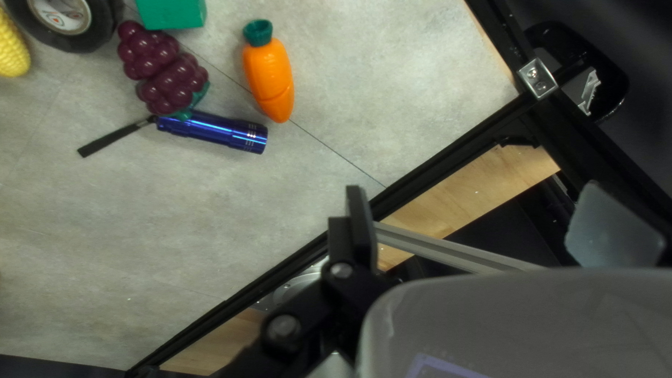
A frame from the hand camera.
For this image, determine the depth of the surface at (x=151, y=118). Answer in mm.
315 mm
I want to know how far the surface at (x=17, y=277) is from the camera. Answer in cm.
44.6 cm
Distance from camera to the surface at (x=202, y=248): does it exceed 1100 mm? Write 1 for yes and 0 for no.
0
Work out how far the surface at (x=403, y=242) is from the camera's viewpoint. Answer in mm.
378 mm
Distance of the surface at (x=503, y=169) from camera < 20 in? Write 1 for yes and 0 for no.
1
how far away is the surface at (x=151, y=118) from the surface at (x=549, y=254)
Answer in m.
0.563 m
